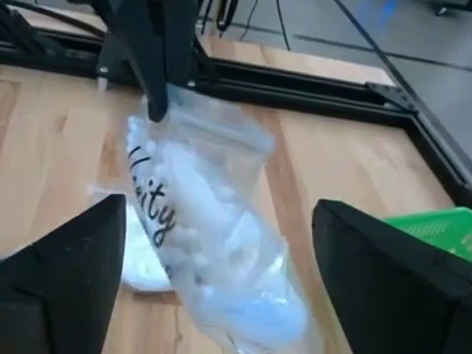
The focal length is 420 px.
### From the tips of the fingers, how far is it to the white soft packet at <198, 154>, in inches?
1.2

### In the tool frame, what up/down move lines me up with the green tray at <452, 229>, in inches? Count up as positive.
-6.0

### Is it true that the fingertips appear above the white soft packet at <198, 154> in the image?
no

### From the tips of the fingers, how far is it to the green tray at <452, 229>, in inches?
14.4

